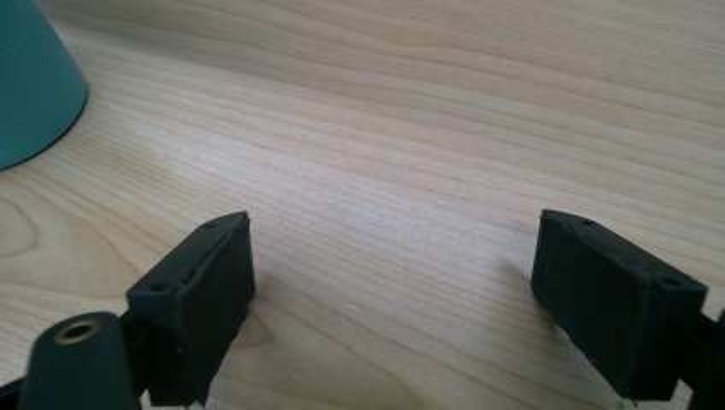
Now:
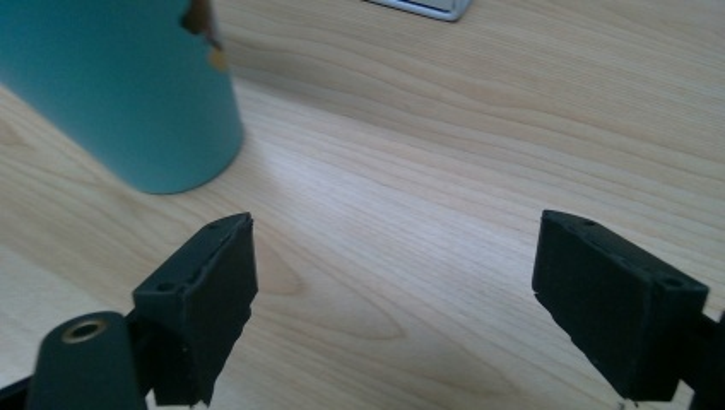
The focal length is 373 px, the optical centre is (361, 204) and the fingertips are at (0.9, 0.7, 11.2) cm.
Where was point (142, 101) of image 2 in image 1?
out of view
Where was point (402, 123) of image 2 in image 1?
[292, 73]
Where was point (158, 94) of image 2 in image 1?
out of view
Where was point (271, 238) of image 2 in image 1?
[111, 223]
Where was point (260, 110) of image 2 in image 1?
[115, 67]
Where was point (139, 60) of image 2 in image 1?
out of view
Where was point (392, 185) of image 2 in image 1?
[273, 146]
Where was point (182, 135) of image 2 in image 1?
out of view
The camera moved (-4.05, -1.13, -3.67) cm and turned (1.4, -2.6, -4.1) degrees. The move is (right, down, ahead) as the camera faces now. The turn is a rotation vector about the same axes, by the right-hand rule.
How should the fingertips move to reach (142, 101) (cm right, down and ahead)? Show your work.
In image 1: out of view, so can't triangulate
Depth by eye ~ 13.2 cm
Right of the camera = (x - centre x) * depth / focal length = (142 - 361) * 13.2 / 373 = -7.8 cm
Down from the camera = (y - centre y) * depth / focal length = (101 - 204) * 13.2 / 373 = -3.6 cm
Offset = (right, down, depth) - fingertips = (-7.8, -3.6, 13.2) - (0.9, 0.7, 11.2) = (-8.7, -4.3, 2.0) cm
Would the fingertips close on that exact spot? no
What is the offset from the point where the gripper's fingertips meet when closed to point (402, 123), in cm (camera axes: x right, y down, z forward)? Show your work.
In image 1: (292, 73)
Lens distortion: small
Corrected for the turn = (292, 73) rotated by (-1.4, 2.6, 4.1) degrees = (319, 80)
Disparity in x = 319 - 402 = -83 px
Pixels from centre = 319 - 361 = -42 px
Depth = (focal length * move right - pixels from centre * move ahead) / disparity = (373 * (-4.05) - (-42) * (-3.67)) / (-83) = (-1510.65 - 154.14) / (-83) = -1664.79 / (-83) = 20.1 cm
Right of the camera = (x - centre x) * depth / focal length = (402 - 361) * 20.1 / 373 = 2.2 cm
Down from the camera = (y - centre y) * depth / focal length = (123 - 204) * 20.1 / 373 = -4.4 cm
Offset = (right, down, depth) - fingertips = (2.2, -4.4, 20.1) - (0.9, 0.7, 11.2) = (1.3, -5.1, 8.9) cm
Would the fingertips close on that exact spot? no
